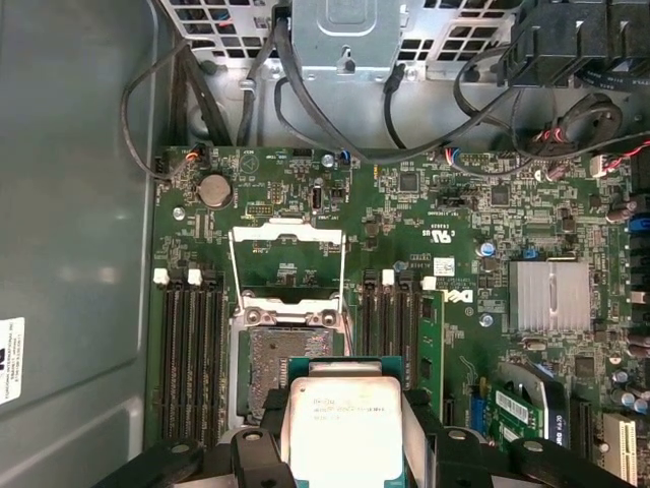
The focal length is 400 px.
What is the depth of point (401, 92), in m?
0.273
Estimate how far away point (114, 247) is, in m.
0.216
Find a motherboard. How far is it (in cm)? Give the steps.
Pixel: (291, 253)
Edges: (150, 305), (632, 321)
Span in the image = sqrt((632 - 150)^2 + (321 - 305)^2) = 482 px
Actual span: about 30.0 cm
Distance = focal length * actual span / span in the image = 400 * 30.0 / 482 = 24.9 cm
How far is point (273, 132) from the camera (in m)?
0.275
